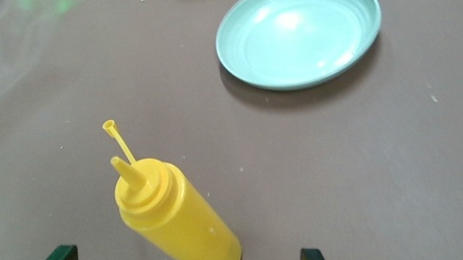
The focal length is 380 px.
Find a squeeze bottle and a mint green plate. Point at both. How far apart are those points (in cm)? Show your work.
Squeeze bottle: pixel (175, 221), depth ~ 23.6 cm
Mint green plate: pixel (300, 29), depth ~ 48.5 cm
Gap across the image ~ 22.0 cm
Depth gap = 48.5 - 23.6 = 24.9 cm
Total distance = sqrt(gap across the image**2 + depth gap**2) = sqrt(22.0**2 + 24.9**2) = 33.2 cm
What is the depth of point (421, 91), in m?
0.380
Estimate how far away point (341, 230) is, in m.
0.325
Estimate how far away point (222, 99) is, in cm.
46.3
